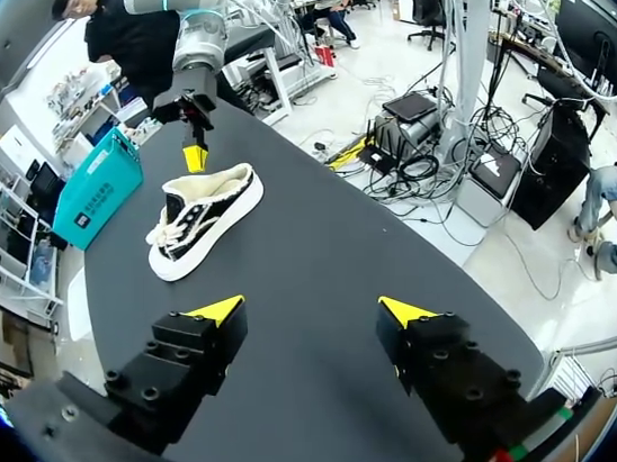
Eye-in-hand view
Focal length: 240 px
* **viewer distance to the spot at pixel (270, 143):** 0.485m
* **dist the spot at pixel (425, 180) to the spot at pixel (270, 143):** 0.886m
* **the spot at pixel (389, 220) camera depth:** 0.347m
* **greater camera distance (the spot at pixel (456, 162), the spot at pixel (394, 161)):** the spot at pixel (394, 161)
* **z offset the spot at pixel (312, 83) from the spot at pixel (425, 180):** 0.683m
* **the spot at pixel (443, 175) depth (from camera):** 1.041m
